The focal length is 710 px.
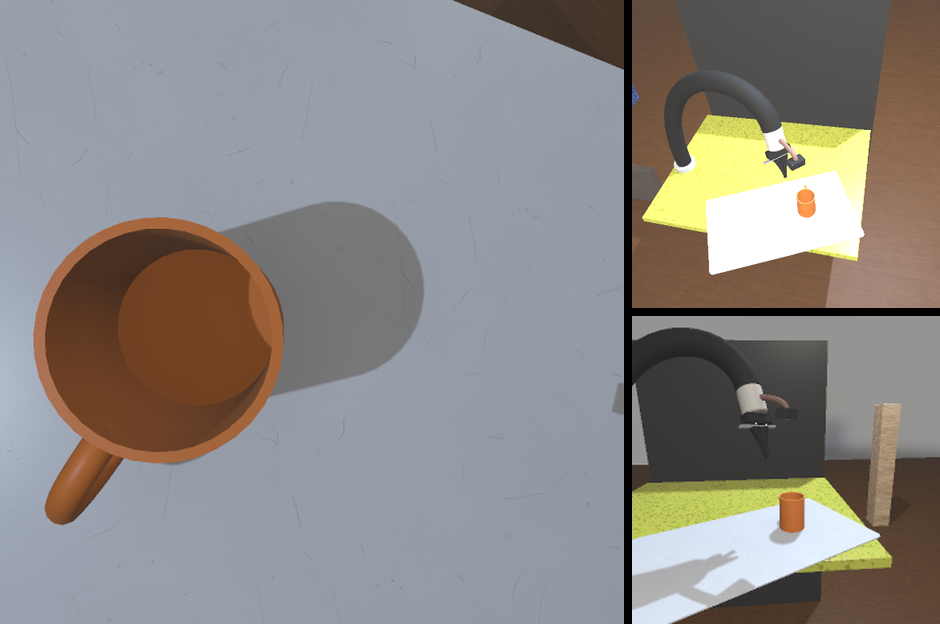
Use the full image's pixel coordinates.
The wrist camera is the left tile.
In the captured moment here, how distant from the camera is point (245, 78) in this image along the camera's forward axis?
10.85 inches

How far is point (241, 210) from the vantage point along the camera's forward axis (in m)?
0.28

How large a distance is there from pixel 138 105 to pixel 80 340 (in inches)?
4.03

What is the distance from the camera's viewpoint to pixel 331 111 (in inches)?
10.91

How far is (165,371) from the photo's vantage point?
0.894ft

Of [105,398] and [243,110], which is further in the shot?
[243,110]

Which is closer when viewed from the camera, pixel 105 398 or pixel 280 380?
pixel 105 398

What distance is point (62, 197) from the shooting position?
274 millimetres

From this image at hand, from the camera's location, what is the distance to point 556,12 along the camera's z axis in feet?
3.40

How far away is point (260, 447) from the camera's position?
0.914 feet

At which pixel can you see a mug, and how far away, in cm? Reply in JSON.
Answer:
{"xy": [153, 349], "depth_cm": 27.2}

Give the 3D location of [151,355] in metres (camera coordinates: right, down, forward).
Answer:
(-0.061, 0.017, 0.272)

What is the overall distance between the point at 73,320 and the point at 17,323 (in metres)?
0.07

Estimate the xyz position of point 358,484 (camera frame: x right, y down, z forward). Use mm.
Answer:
(19, 68, 280)

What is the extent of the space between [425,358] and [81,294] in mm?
134

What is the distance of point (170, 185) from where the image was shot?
275 millimetres

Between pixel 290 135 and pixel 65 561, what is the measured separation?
18.6cm
